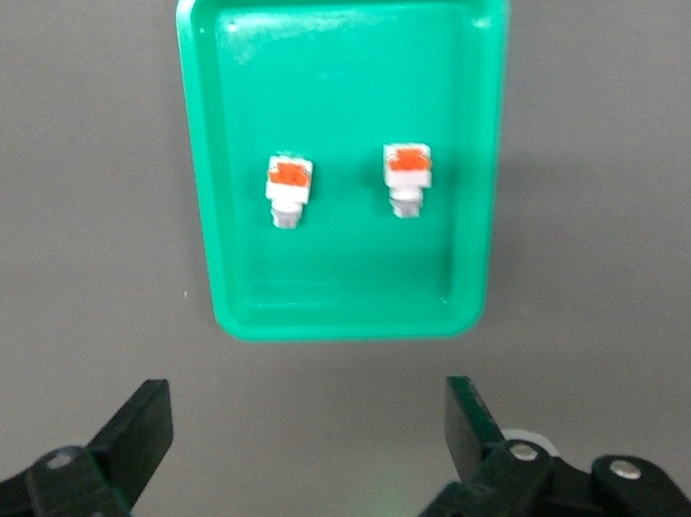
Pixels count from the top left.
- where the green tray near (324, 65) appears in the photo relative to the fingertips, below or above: above
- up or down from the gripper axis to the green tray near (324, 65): up
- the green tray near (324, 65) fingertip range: 322 mm
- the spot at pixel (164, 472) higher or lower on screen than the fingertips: lower
